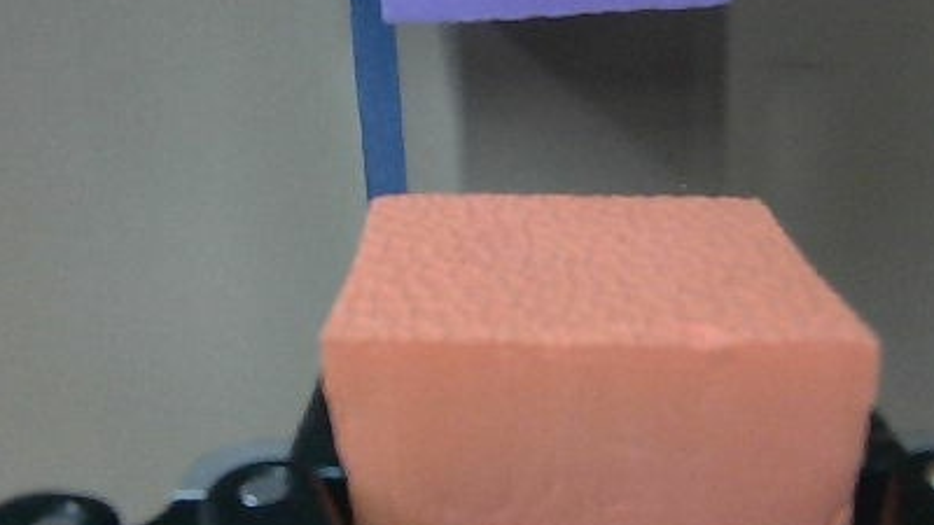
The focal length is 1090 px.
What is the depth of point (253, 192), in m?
0.26
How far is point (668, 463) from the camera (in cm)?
11.8
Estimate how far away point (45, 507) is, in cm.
10.4
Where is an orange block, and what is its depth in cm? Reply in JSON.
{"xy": [603, 402], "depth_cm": 11.7}
